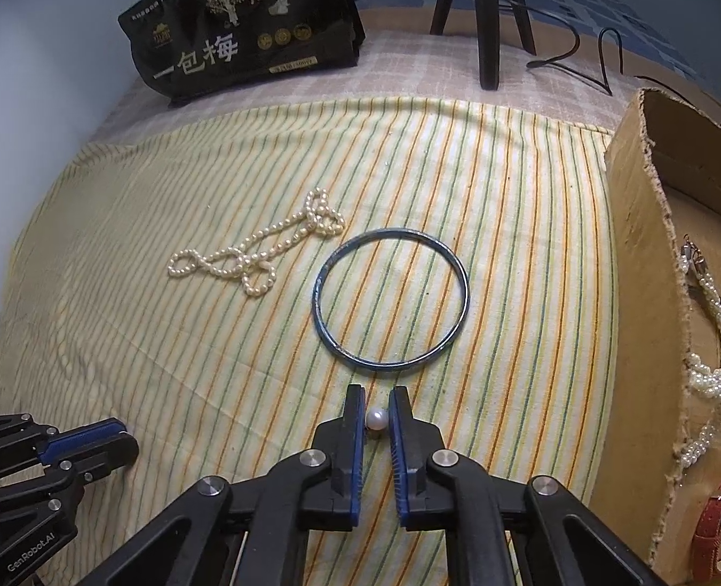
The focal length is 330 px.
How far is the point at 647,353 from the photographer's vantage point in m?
0.080

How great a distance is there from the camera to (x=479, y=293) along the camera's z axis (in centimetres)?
14.0

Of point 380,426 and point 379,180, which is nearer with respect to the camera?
point 380,426

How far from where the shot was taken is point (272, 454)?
126 mm

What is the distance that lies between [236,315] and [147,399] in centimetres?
7.5

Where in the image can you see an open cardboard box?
(641, 268)

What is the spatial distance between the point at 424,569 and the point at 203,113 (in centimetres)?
38.0

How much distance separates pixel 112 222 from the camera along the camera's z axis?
0.219 metres

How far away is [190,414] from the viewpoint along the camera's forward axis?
14.1 centimetres

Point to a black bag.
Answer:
(240, 17)

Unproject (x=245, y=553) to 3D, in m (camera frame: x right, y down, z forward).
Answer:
(-0.022, 0.049, 0.045)

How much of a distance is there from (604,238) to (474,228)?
0.246 ft

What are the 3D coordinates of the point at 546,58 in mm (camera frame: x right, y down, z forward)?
(181, -237, 226)

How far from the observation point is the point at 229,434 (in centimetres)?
13.3

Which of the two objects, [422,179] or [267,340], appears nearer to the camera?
[267,340]

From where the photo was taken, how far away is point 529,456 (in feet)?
0.351

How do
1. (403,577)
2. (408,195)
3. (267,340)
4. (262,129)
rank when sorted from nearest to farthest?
(403,577) → (267,340) → (408,195) → (262,129)

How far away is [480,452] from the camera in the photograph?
0.112m

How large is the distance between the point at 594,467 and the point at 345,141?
0.224 metres
